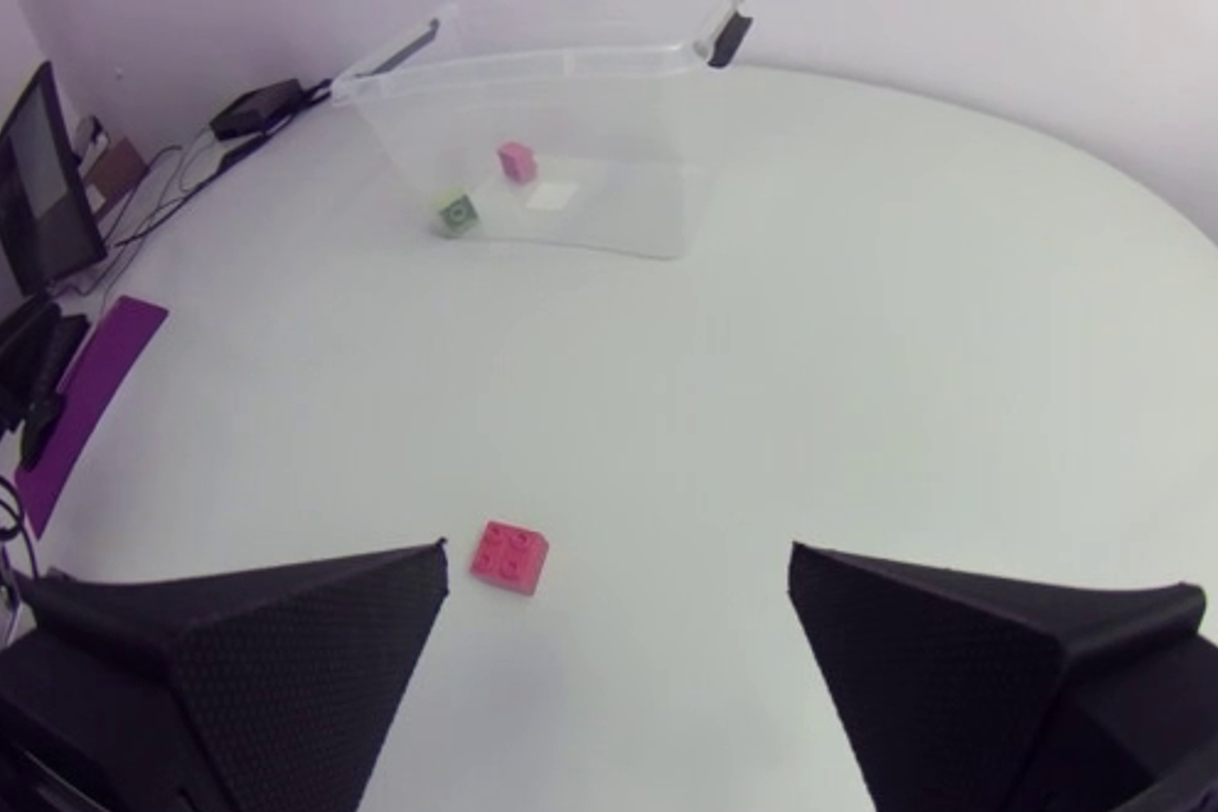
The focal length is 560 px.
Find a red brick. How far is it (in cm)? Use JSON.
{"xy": [513, 559], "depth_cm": 27.9}
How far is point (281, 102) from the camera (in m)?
0.808
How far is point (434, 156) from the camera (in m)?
0.379
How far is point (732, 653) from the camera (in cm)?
25.7
